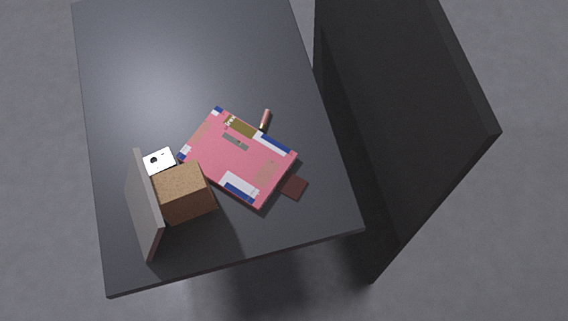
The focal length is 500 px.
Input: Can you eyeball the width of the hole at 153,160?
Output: 0.018 metres.
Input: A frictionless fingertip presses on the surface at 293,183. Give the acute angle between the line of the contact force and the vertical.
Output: 0°.
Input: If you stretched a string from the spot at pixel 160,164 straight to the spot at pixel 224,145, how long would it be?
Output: 0.145 metres.
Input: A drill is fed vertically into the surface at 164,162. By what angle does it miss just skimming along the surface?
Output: 90°.
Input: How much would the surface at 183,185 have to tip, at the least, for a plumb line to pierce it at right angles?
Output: 0°.
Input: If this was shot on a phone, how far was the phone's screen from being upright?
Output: 67°.
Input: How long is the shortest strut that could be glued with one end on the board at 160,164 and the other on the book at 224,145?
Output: 0.006 metres.
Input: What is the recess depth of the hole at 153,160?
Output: 0.013 metres.
